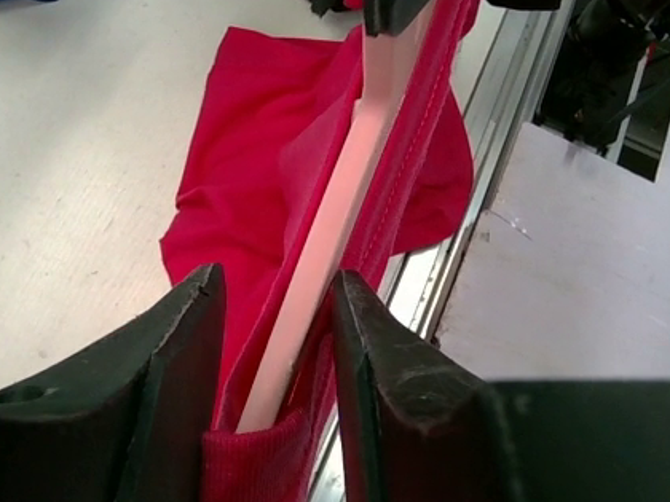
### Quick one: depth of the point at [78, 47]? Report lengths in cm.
49.7 cm, roughly.

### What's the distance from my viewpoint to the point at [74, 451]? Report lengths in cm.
I'd say 5.2 cm.

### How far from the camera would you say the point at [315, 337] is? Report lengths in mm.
Approximately 136 mm.

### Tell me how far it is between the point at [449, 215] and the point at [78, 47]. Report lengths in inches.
13.1 in

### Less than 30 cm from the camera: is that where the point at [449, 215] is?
No

